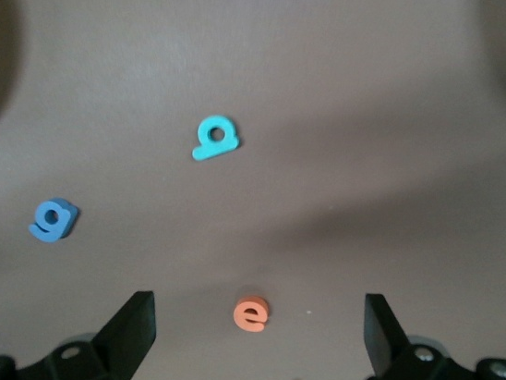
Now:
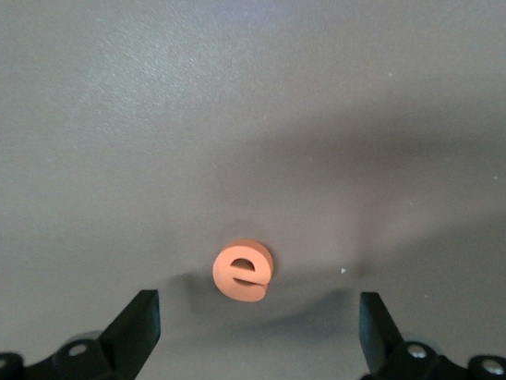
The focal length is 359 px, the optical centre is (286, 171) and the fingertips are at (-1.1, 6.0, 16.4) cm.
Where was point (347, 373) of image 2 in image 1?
[325, 368]
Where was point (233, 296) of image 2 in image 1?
[245, 328]
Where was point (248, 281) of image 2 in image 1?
[254, 320]
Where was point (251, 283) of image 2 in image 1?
[255, 321]
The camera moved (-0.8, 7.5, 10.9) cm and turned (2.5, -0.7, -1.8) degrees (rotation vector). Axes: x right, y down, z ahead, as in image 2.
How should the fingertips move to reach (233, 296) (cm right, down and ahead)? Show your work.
Match in image 1: (245, 328)
Lens distortion: small
Without the rotation = (245, 328) rotated by (-2.5, 0.7, 1.8) degrees = (243, 345)
Parallax in y = 345 - 296 = 49 px
Pixels from centre = 345 - 171 = 174 px
Depth = (focal length × move down - pixels from centre × move ahead) / parallax = (359 × 7.5 - 174 × 10.9) / 49 = (2692.5 - 1896.6) / 49 = 795.9 / 49 = 16.2 cm
Right of the camera = (x - centre x) × depth / focal length = (233 - 286) × 16.2 / 359 = -2.4 cm
Down from the camera = (y - centre y) × depth / focal length = (296 - 171) × 16.2 / 359 = 5.6 cm
From the fingertips = (right, down, depth) - fingertips = (-2.4, 5.6, 16.2) - (-1.1, 6.0, 16.4) = (-1.3, -0.4, -0.2) cm
Would closing now pinch that exact spot? yes
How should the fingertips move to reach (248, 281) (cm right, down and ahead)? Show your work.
Match in image 1: (254, 320)
Lens distortion: small
Without the rotation = (254, 320) rotated by (-2.5, 0.7, 1.8) degrees = (253, 337)
Parallax in y = 337 - 281 = 56 px
Pixels from centre = 337 - 171 = 166 px
Depth = (focal length × move down - pixels from centre × move ahead) / parallax = (359 × 7.5 - 166 × 10.9) / 56 = (2692.5 - 1809.4) / 56 = 883.1 / 56 = 15.8 cm
Right of the camera = (x - centre x) × depth / focal length = (248 - 286) × 15.8 / 359 = -1.7 cm
Down from the camera = (y - centre y) × depth / focal length = (281 - 171) × 15.8 / 359 = 4.8 cm
From the fingertips = (right, down, depth) - fingertips = (-1.7, 4.8, 15.8) - (-1.1, 6.0, 16.4) = (-0.6, -1.2, -0.6) cm
Would closing now pinch that exact spot? maybe
